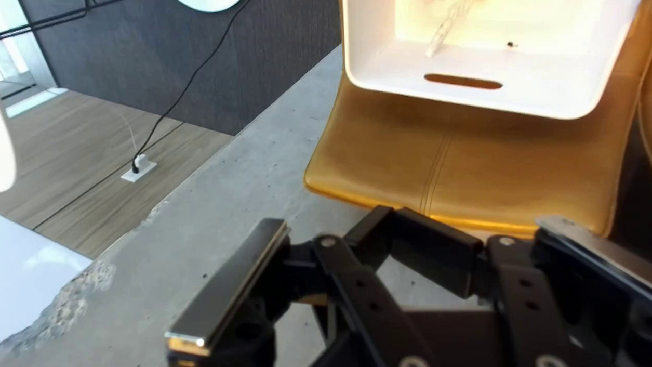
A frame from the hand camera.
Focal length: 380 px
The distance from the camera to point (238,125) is 1.89 m.
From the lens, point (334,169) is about 0.52 m away.
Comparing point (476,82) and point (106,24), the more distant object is point (106,24).
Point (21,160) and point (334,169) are 1.95 m apart.
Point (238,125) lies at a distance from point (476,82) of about 1.52 m.
